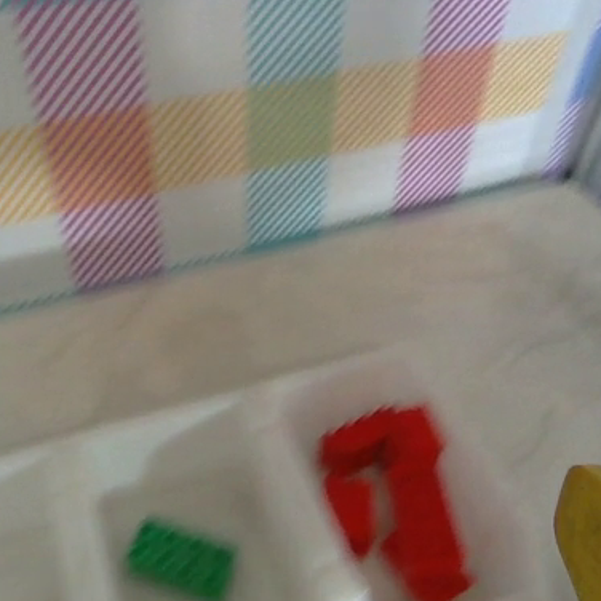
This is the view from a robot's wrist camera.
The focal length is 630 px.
1. Would the red legos at pixel [395, 496] be too far away for the gripper fingertips to reach if they can move at most 70 centimetres in a straight line? Yes or no?
No.
2. Should the gripper translate right or left in the image frame to increase separation from the green legos at pixel [181, 555]?
right
3. Would the gripper fingertips undershoot the green legos at pixel [181, 555] given a forward move of 30 centimetres? Yes or no?
No.
